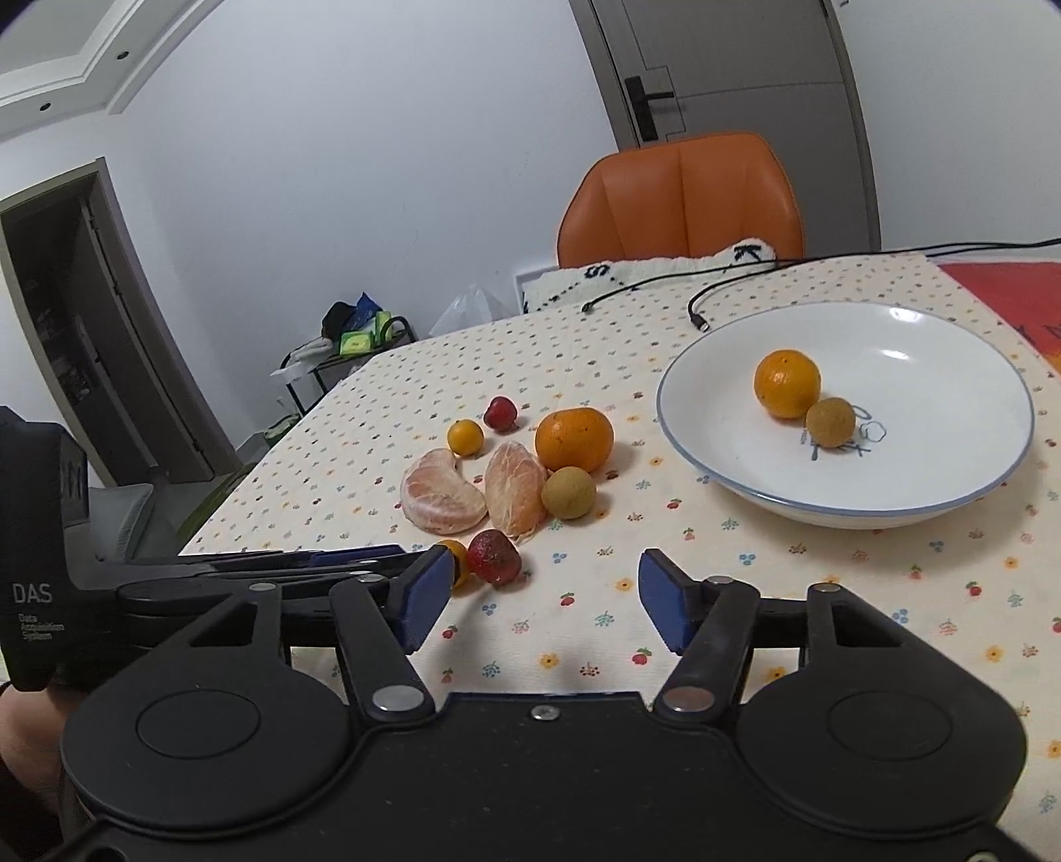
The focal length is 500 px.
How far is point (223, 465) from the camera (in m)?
2.469
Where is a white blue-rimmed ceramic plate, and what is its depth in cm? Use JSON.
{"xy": [945, 414], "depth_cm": 20.5}
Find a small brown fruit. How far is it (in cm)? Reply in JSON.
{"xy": [830, 420], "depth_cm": 21.7}
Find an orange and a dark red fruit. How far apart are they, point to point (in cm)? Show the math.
Orange: pixel (786, 378), depth ≈ 24.0 cm
Dark red fruit: pixel (495, 561), depth ≈ 21.9 cm
Offset in the image plane ≈ 17.4 cm
Depth offset = 24.0 − 21.9 = 2.1 cm
Total distance = √(offset in the image plane² + depth offset²) = √(17.4² + 2.1²) = 17.5 cm
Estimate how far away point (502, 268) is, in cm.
179.5
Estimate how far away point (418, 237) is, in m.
1.781
